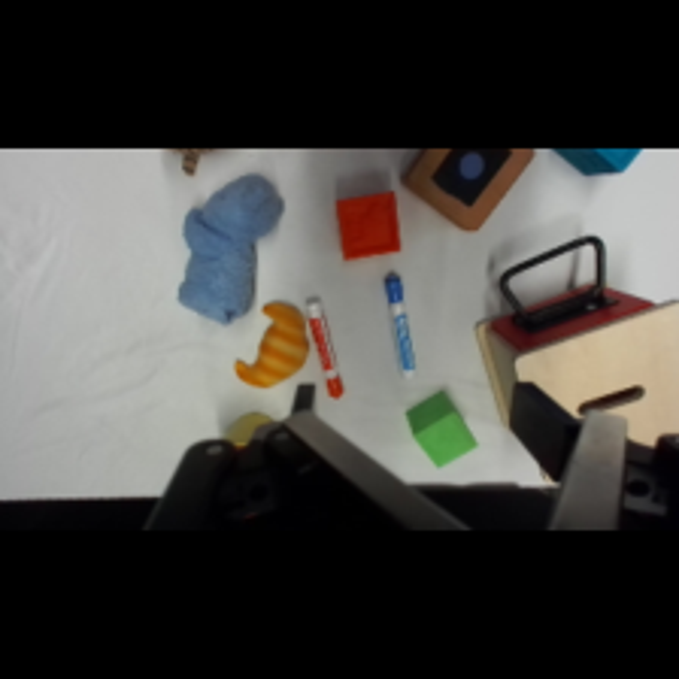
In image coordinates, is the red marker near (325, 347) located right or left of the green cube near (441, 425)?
Left
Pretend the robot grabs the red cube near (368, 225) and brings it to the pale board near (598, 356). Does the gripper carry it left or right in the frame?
Right
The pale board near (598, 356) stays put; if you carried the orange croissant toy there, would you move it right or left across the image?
Right
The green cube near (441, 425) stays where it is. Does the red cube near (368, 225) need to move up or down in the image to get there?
Down
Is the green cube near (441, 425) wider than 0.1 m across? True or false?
False
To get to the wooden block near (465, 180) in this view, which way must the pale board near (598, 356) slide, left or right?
Left
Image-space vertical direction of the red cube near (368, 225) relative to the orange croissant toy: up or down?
Up
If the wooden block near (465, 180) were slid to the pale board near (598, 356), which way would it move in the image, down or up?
Down
